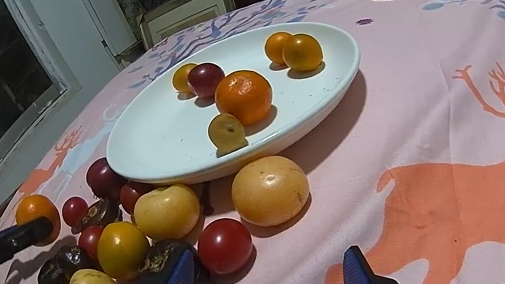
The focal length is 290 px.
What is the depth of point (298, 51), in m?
0.25
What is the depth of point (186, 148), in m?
0.24
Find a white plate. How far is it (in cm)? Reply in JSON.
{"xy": [158, 142], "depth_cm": 27.2}
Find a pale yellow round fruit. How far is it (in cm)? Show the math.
Location: (271, 189)
Edges: (235, 207), (305, 175)
Span in pixels = sqrt((305 - 235)**2 + (207 - 175)**2) = 77 px
True span ~ 4.3 cm
Depth = focal length * true span / span in pixels = 290 * 4.3 / 77 = 16.2 cm
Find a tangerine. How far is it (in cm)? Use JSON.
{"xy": [242, 93], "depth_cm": 21.0}
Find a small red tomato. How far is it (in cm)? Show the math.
Location: (224, 248)
Edges: (200, 258), (249, 233)
Span in pixels = sqrt((249 - 200)**2 + (258 - 233)**2) = 55 px
True span ~ 2.8 cm
Depth = focal length * true span / span in pixels = 290 * 2.8 / 55 = 14.8 cm
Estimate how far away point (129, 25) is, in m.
1.45
